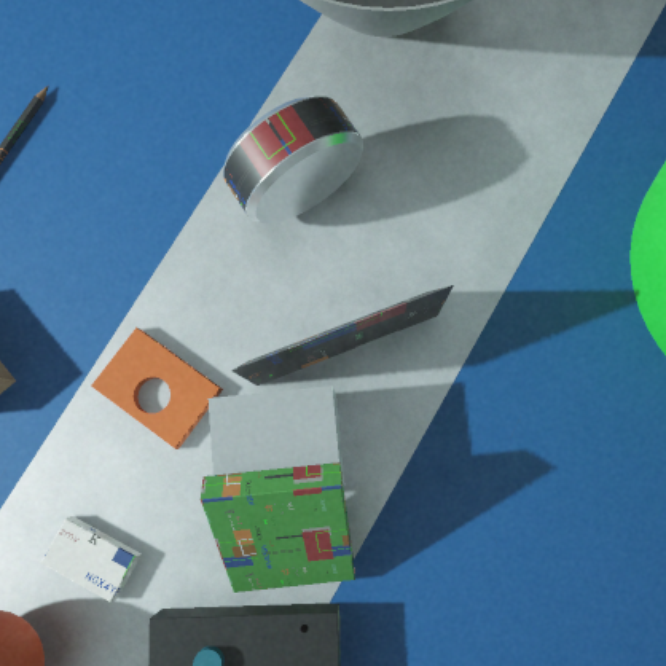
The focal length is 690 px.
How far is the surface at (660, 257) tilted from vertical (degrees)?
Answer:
4
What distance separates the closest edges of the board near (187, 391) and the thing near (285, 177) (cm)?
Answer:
10
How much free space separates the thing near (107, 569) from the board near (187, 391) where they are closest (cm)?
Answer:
7
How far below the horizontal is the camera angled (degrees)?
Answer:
80
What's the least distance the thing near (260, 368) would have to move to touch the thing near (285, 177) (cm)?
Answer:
8
